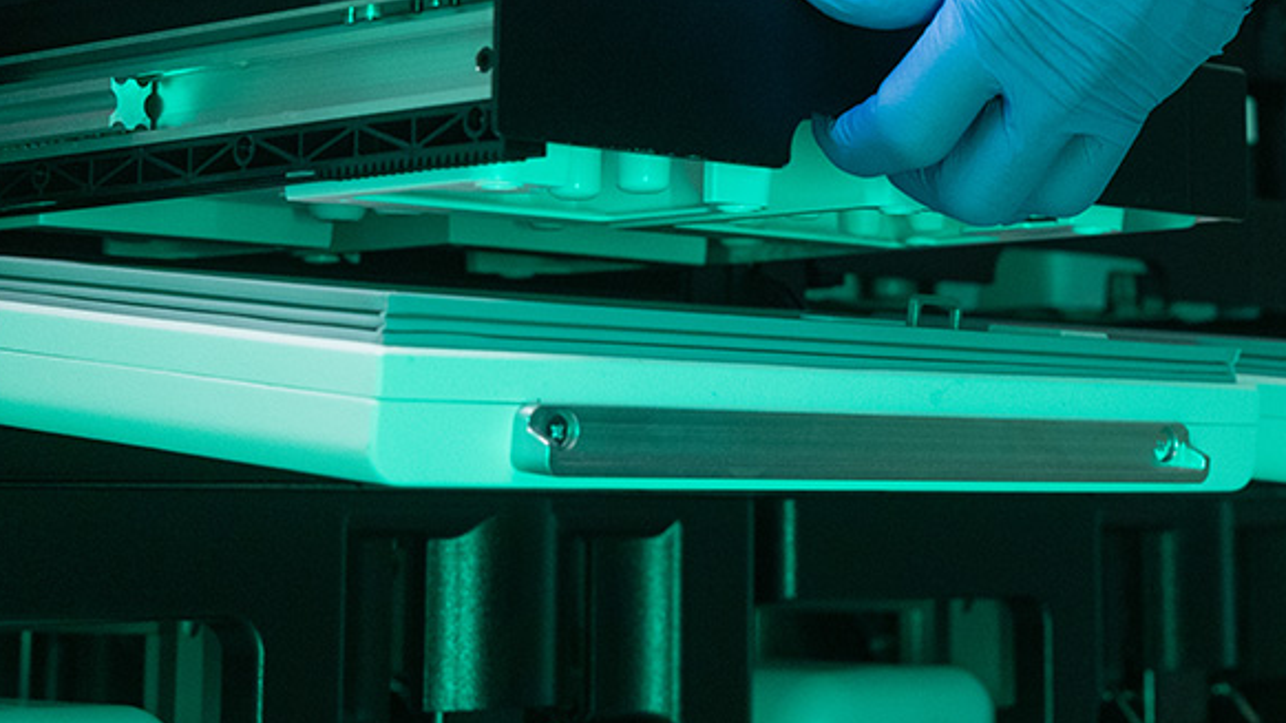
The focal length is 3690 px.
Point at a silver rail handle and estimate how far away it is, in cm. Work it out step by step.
Pixel: (845, 445)
Edges: (511, 441), (1207, 463)
Size in the image = √((1207 − 511)² + (463 − 441)²) = 696 px
True size ≈ 15.1 cm
Depth = focal length × true size / size in the image = 3690 × 15.1 / 696 = 80.1 cm
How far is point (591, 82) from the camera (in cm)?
76.6
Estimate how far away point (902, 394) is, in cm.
81.5
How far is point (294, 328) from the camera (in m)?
0.748
